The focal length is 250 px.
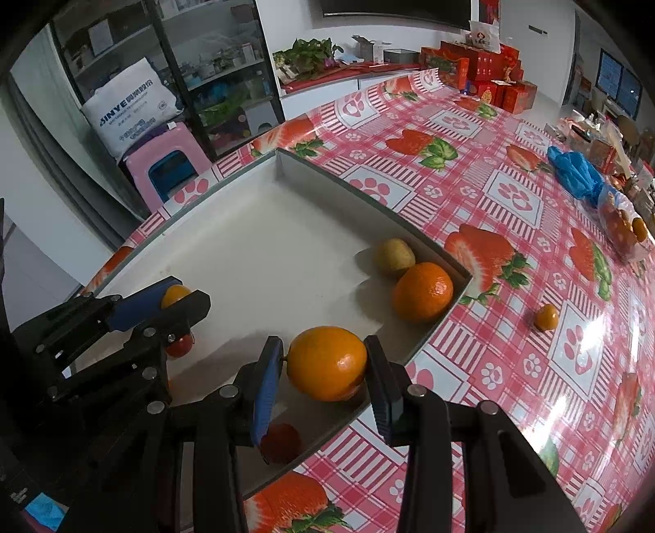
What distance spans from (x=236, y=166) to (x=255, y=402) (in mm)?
239

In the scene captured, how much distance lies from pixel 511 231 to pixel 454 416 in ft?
0.680

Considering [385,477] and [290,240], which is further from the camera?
[290,240]

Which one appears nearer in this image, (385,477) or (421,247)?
(385,477)

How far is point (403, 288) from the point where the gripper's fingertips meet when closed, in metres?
0.058

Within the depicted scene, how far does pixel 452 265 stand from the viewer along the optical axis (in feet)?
0.470

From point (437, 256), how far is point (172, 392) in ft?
0.688

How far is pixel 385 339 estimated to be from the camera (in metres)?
0.157

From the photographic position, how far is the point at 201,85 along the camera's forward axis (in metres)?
0.855

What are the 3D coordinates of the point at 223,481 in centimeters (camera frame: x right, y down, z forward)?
(-2.2, 4.5, 4.0)

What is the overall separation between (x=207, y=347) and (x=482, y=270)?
221 millimetres

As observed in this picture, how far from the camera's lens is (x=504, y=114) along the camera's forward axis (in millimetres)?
312

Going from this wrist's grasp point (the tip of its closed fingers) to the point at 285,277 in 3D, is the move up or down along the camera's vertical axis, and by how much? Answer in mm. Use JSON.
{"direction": "up", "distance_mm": 39}

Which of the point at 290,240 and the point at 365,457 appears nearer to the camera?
the point at 365,457

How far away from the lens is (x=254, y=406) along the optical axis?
0.229ft

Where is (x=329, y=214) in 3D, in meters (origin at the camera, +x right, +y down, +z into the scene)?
(0.007, -0.057, 0.212)

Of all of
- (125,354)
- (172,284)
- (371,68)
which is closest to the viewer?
(125,354)

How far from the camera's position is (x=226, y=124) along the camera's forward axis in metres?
1.113

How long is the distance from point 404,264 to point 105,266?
26.9 centimetres

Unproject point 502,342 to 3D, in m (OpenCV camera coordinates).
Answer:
(0.131, 0.045, 0.144)

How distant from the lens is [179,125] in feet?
2.338

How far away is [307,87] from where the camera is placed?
1132mm

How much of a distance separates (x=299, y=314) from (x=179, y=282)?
0.086 meters

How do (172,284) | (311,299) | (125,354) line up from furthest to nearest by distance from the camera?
(311,299)
(172,284)
(125,354)

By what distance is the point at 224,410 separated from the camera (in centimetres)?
6.5

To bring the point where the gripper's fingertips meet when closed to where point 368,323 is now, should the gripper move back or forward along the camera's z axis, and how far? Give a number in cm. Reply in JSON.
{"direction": "forward", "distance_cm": 3.4}

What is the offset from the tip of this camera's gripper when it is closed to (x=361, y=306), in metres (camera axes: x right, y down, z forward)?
(0.026, -0.019, 0.041)
